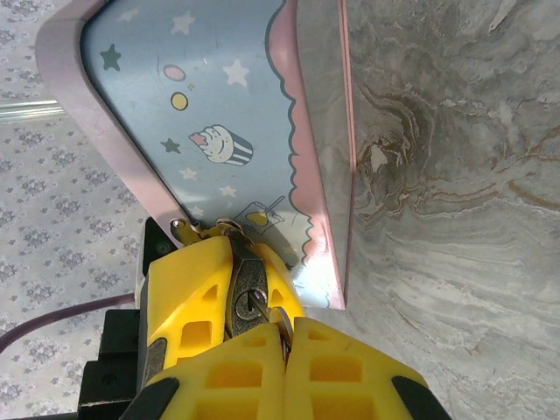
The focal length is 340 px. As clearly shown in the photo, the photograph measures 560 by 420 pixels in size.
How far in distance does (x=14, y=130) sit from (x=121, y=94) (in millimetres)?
881

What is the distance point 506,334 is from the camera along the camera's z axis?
149 millimetres

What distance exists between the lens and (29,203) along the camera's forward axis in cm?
72.9

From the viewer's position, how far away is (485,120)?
0.141 m

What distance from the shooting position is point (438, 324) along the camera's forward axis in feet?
0.647

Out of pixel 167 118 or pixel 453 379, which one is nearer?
pixel 167 118

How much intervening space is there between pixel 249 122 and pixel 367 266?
21.4 cm

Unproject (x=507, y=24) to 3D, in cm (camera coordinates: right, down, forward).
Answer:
(8.3, -6.8, 12.4)

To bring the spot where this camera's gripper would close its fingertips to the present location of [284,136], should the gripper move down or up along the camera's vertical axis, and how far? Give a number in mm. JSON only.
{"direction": "up", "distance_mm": 56}

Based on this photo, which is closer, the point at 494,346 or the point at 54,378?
the point at 494,346

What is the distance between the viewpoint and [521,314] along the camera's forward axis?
14.0cm

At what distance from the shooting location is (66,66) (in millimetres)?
87

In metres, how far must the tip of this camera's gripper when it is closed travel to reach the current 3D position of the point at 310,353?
0.022

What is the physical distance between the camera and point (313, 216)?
123 mm

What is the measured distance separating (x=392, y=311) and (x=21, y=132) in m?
0.877

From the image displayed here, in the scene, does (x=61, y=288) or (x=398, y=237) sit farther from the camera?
(x=61, y=288)

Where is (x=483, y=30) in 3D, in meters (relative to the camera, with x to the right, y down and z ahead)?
(0.080, -0.072, 0.134)

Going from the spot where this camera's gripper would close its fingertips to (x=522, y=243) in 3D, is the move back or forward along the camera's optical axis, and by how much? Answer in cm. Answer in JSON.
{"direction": "forward", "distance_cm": 4.0}

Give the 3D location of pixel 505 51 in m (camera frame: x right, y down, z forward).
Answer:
(0.084, -0.060, 0.127)

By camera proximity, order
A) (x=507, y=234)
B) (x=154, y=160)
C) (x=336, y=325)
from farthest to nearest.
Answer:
(x=336, y=325) → (x=507, y=234) → (x=154, y=160)

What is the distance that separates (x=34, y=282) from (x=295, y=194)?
30.98 inches

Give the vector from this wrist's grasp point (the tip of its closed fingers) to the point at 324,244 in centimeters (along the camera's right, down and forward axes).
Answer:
(1.6, -2.2, 3.9)

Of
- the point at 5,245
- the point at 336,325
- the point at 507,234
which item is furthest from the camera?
the point at 5,245

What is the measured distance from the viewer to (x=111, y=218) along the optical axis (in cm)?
74.9

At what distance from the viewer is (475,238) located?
0.157 m

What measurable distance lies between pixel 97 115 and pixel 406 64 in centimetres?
15.8

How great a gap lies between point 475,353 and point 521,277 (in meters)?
0.057
